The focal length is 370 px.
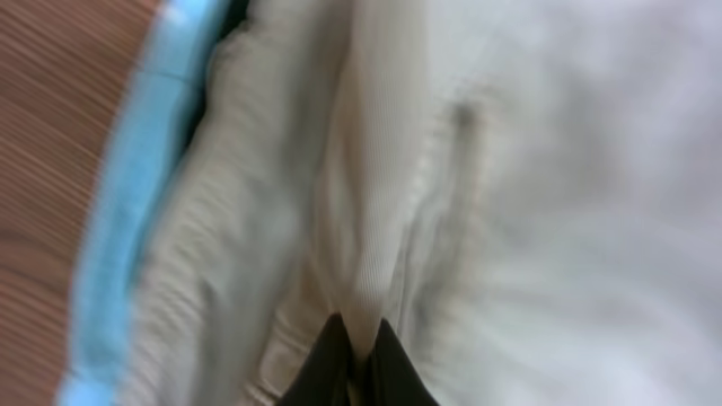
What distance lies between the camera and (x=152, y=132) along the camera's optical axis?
16.7 cm

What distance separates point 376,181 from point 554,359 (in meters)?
0.13

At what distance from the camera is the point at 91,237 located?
0.18 m

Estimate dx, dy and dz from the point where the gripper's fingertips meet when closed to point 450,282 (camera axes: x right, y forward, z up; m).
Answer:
(0.044, 0.085, -0.005)

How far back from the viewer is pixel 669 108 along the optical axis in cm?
17.2

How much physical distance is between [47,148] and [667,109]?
29.5 cm

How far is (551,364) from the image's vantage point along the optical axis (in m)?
0.19

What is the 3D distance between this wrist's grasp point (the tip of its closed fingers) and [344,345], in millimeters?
20

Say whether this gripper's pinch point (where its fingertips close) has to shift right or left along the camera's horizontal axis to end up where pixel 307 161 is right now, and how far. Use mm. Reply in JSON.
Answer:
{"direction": "left", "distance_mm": 24}

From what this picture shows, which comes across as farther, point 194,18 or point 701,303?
point 701,303

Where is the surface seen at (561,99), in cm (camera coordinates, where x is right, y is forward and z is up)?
(9.4, 17.3, 5.0)

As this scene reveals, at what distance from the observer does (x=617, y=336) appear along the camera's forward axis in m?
0.19

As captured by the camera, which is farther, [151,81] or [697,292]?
[697,292]

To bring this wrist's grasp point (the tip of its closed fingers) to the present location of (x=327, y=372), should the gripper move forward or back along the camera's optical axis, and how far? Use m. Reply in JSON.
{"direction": "back", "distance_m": 0.031}

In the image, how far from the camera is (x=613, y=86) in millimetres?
172

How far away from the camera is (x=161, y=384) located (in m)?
0.18

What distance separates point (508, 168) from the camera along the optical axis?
176 millimetres

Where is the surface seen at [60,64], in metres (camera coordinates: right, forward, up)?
(-0.139, 0.167, 0.064)

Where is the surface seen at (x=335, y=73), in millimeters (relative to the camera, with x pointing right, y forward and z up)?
(-12, 161, 57)

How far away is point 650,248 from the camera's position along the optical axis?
0.18 m

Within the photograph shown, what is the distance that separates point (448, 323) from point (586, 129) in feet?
0.38

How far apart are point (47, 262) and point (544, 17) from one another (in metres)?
0.26

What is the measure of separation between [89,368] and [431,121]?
20.2 centimetres

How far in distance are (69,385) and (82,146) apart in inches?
4.87
